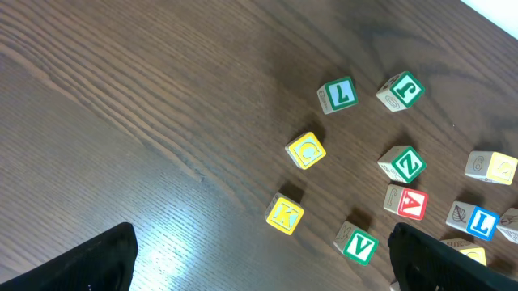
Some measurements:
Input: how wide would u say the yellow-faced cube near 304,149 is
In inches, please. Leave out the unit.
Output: 1.3
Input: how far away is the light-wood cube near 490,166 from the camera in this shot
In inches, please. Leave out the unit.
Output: 11.0
